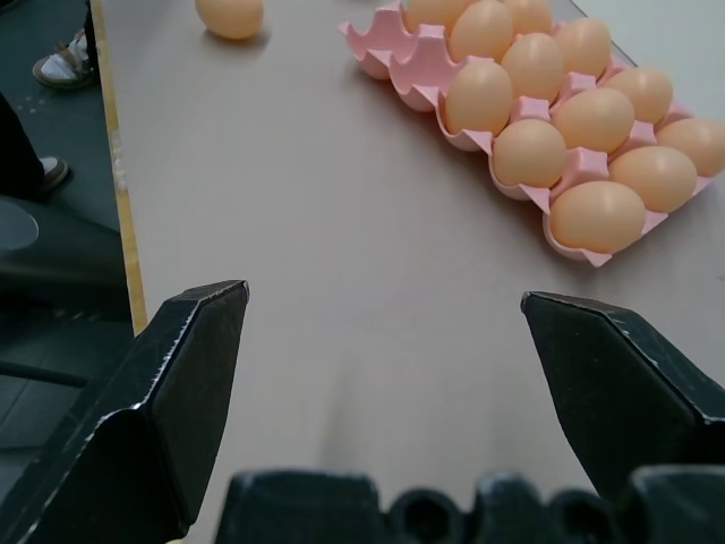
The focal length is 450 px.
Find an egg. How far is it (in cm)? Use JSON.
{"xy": [600, 215], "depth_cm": 21.9}
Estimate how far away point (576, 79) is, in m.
0.28
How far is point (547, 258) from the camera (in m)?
0.25
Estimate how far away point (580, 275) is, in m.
0.24
